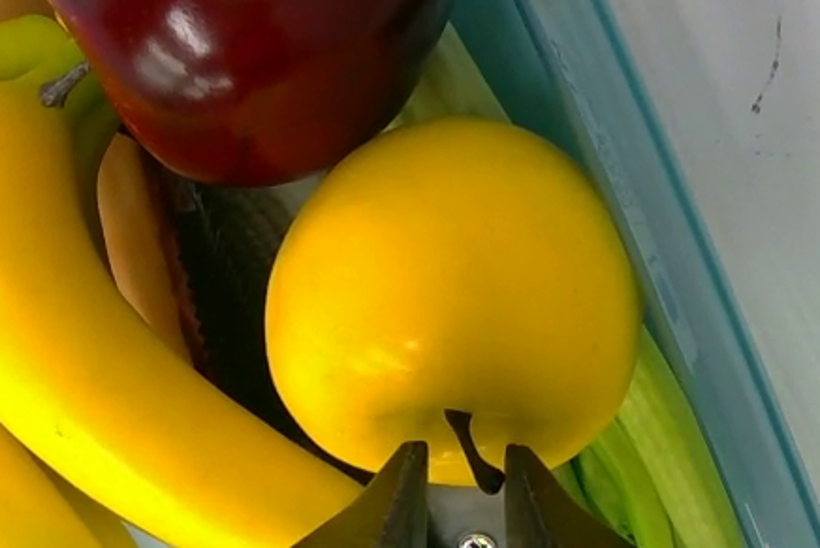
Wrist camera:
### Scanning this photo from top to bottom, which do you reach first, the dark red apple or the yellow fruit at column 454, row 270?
the dark red apple

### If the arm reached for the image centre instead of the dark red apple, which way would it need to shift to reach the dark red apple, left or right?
left

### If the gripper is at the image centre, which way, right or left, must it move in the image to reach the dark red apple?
left

